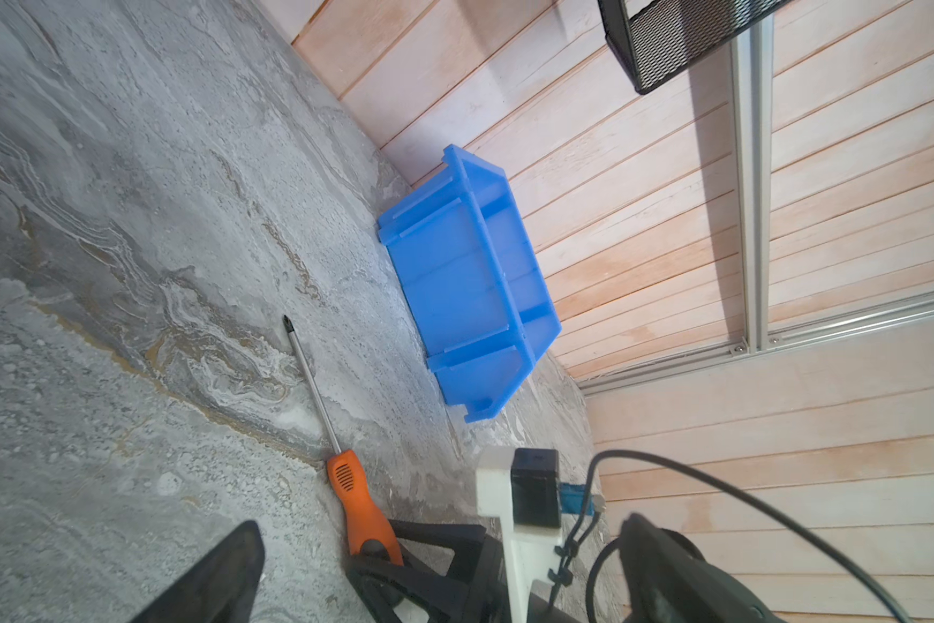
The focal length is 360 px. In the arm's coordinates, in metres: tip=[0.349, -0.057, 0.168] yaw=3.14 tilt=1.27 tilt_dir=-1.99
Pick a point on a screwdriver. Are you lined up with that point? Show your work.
Screwdriver: pixel (348, 489)
Where the gripper would land if it went straight down: (182, 566)
Offset right in the image ~ 0.080 m
Offset up in the image ~ 0.043 m
Image right, in the arm's axes = (cos(yaw), sin(yaw)) = (cos(3.14), sin(3.14)) = (-1.000, 0.002)
Image up, in the arm's axes = (-sin(yaw), cos(yaw)) = (-0.002, -1.000)
Move = offset right * image right + offset up * image up = 0.080 * (-1.000, 0.002) + 0.043 * (-0.002, -1.000) = (-0.080, -0.043) m
New position = tip + move = (0.349, -0.057) + (-0.080, -0.043) = (0.269, -0.100) m
Distance to move = sqrt((-0.080)**2 + (-0.043)**2) = 0.091 m
Lined up (within 0.02 m)? 0.091 >= 0.02, so no
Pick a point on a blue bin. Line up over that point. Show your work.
Blue bin: pixel (460, 279)
Where the gripper would land if it went straight down: (182, 566)
Offset right in the image ~ 0.135 m
Offset up in the image ~ 0.222 m
Image right, in the arm's axes = (cos(yaw), sin(yaw)) = (cos(3.14), sin(3.14)) = (-1.000, 0.002)
Image up, in the arm's axes = (-sin(yaw), cos(yaw)) = (-0.002, -1.000)
Move = offset right * image right + offset up * image up = 0.135 * (-1.000, 0.002) + 0.222 * (-0.002, -1.000) = (-0.135, -0.222) m
New position = tip + move = (0.349, -0.057) + (-0.135, -0.222) = (0.214, -0.279) m
Distance to move = sqrt((-0.135)**2 + (-0.222)**2) = 0.260 m
Lined up before the move (within 0.02 m)? 0.260 >= 0.02, so no
